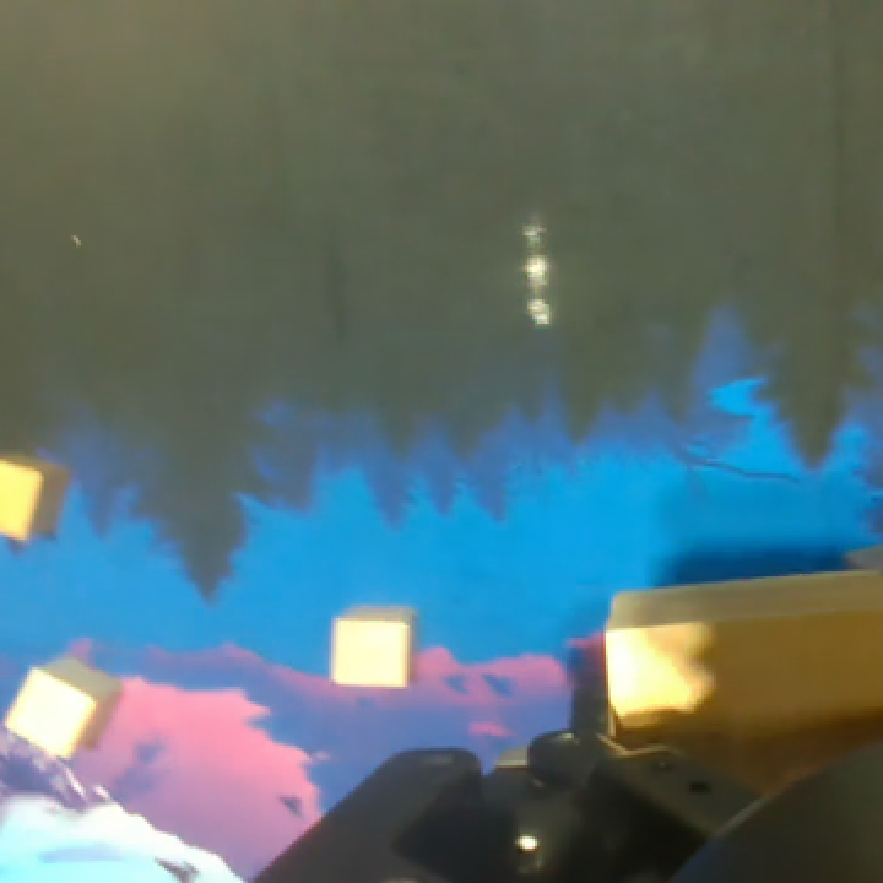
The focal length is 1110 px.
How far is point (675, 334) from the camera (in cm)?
50.3
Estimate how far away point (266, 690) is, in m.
0.513
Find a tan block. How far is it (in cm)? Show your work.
Position in the image: (13, 501)
Edge pixels: (3, 536), (24, 458)
Size in pixels = sqrt((24 - 3)^2 + (536 - 458)^2) = 81 px
Physical size: about 3.5 cm
Depth = focal length * physical size / size in pixels = 1110 * 3.5 / 81 = 48.0 cm
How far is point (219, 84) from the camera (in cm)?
49.4
